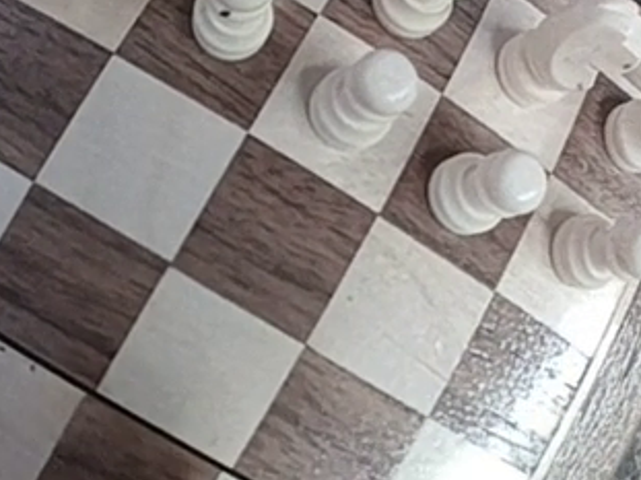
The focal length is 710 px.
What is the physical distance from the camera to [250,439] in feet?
0.44

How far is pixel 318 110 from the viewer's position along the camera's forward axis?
0.13 meters

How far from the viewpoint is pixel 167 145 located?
0.435 feet

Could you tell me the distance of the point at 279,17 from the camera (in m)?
0.14

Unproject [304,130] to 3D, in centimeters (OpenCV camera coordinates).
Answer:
(-0.3, -2.2, 13.9)

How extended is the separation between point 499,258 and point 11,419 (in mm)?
105

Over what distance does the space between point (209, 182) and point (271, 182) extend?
0.01 meters

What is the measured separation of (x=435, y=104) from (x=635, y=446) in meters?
0.12

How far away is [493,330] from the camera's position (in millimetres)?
147

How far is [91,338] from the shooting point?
0.419 feet

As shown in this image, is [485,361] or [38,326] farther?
[485,361]

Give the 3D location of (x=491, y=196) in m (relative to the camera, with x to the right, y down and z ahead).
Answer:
(0.031, -0.008, 0.124)

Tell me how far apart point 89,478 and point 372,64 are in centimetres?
9.3

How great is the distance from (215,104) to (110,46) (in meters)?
0.02

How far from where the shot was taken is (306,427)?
13.7 cm

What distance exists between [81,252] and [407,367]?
69 millimetres

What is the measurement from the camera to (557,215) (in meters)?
0.15

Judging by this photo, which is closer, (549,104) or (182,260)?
(182,260)

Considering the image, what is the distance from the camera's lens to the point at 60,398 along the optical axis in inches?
4.95

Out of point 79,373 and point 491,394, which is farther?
point 491,394

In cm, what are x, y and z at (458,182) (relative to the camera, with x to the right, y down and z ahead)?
(2.7, -1.1, 13.6)
